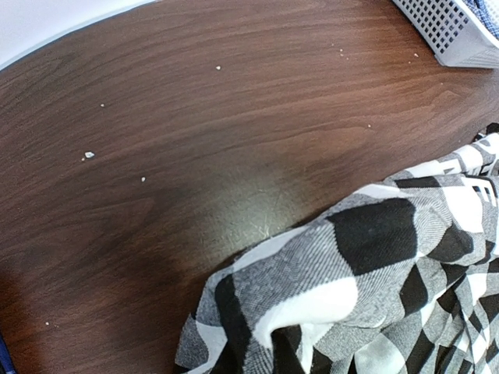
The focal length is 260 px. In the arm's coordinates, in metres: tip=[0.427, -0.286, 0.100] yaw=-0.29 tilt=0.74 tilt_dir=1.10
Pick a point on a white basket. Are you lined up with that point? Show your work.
White basket: at (454, 33)
Going straight down, the gripper lands at: (238, 305)
Gap right in the image ~ 0.268 m
Gap up in the image ~ 0.298 m
Image right, in the arm's axes = (cos(yaw), sin(yaw)) = (cos(-0.29), sin(-0.29)) = (0.958, -0.286)
Image up, in the arm's axes = (-sin(yaw), cos(yaw)) = (0.286, 0.958)
Move = gap right * image right + gap up * image up = 0.268 * (0.958, -0.286) + 0.298 * (0.286, 0.958) = (0.342, 0.209) m
Target = tip + move = (0.427, -0.286) + (0.342, 0.209) = (0.769, -0.077) m
Length of the move = sqrt(0.342**2 + 0.209**2) = 0.401 m
Lined up (within 0.02 m)? 0.401 >= 0.02, so no
